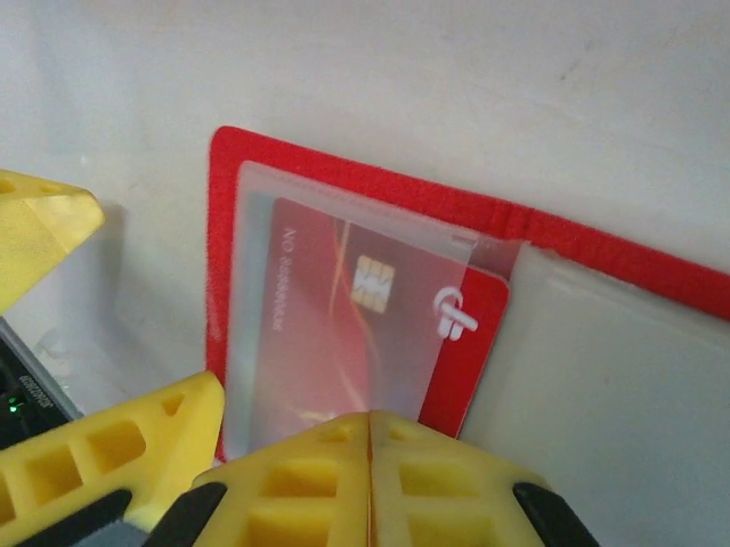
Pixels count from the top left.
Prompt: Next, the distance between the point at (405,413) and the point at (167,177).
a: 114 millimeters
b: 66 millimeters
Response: a

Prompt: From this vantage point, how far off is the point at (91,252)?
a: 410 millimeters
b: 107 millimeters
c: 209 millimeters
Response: c

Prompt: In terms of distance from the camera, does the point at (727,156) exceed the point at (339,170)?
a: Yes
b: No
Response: b

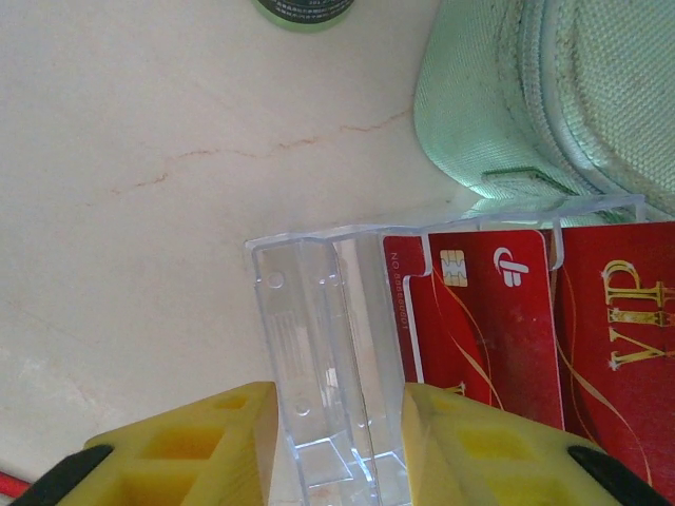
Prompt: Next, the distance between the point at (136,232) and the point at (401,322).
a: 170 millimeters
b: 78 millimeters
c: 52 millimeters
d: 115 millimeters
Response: d

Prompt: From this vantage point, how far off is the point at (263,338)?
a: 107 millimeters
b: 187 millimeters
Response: b

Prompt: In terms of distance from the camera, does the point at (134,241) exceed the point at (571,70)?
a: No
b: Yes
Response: b

